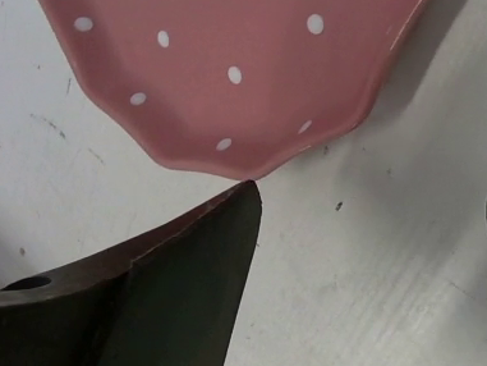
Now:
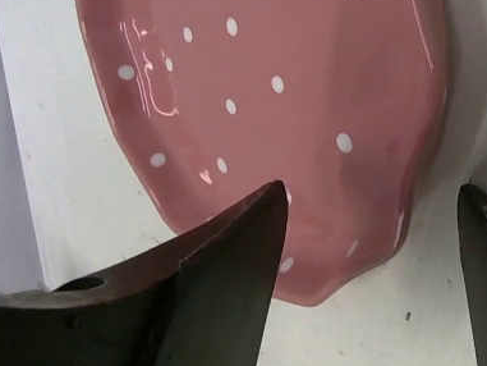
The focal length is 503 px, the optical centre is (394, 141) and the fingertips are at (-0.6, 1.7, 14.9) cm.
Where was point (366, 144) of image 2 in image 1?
[339, 28]
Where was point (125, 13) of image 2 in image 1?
out of view
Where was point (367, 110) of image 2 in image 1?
out of view
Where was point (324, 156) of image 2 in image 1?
[288, 37]
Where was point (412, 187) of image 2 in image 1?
[381, 80]
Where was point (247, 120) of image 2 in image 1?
out of view
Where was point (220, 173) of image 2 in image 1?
[159, 47]
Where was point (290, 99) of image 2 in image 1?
out of view
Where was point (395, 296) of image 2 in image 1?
[329, 183]
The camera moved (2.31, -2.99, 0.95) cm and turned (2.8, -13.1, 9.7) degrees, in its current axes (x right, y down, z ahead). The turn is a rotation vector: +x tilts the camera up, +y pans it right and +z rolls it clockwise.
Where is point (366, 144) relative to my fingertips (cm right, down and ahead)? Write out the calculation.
Same point in image 1: (339, 28)
Lens distortion: small
Without the rotation = (339, 28) rotated by (-2.8, 13.1, -9.7) degrees = (438, 55)
Parallax in y = 55 − 144 = -89 px
Pixels from centre = 55 − 141 = -86 px
Depth = (focal length × move down − pixels from centre × move ahead) ÷ parallax = (503 × (-2.99) − (-86) × 0.95) ÷ (-89) = (-1503.97 − (-81.7)) ÷ (-89) = -1422.27 ÷ (-89) = 16.0 cm
Right of the camera = (x − centre x) × depth ÷ focal length = (366 − 394) × 16.0 ÷ 503 = -0.9 cm
Down from the camera = (y − centre y) × depth ÷ focal length = (144 − 141) × 16.0 ÷ 503 = 0.1 cm
Offset = (right, down, depth) − fingertips = (-0.9, 0.1, 16.0) − (-0.6, 1.7, 14.9) = (-0.3, -1.6, 1.1) cm
Would closing now pinch that exact spot? no
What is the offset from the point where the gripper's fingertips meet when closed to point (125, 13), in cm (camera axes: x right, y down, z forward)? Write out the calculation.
Same point in image 1: out of view, so can't triangulate
Depth ≈ 22.8 cm
Right of the camera = (x − centre x) × depth ÷ focal length = (125 − 394) × 22.8 ÷ 503 = -12.2 cm
Down from the camera = (y − centre y) × depth ÷ focal length = (13 − 141) × 22.8 ÷ 503 = -5.8 cm
Offset = (right, down, depth) − fingertips = (-12.2, -5.8, 22.8) − (-0.6, 1.7, 14.9) = (-11.6, -7.5, 7.9) cm
Would closing now pinch that exact spot? no
